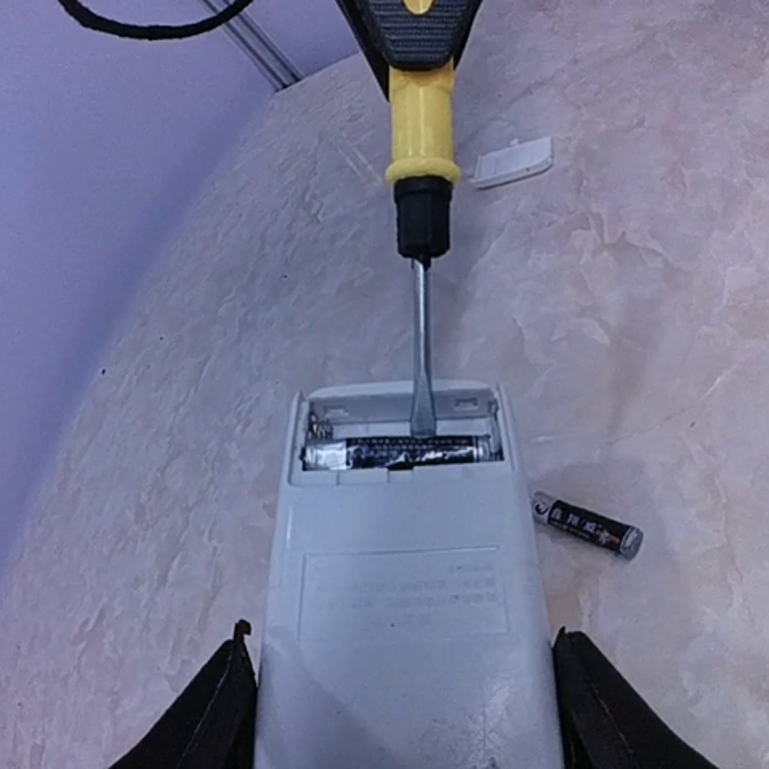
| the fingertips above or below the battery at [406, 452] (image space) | below |
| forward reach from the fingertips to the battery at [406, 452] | 4.5 centimeters |
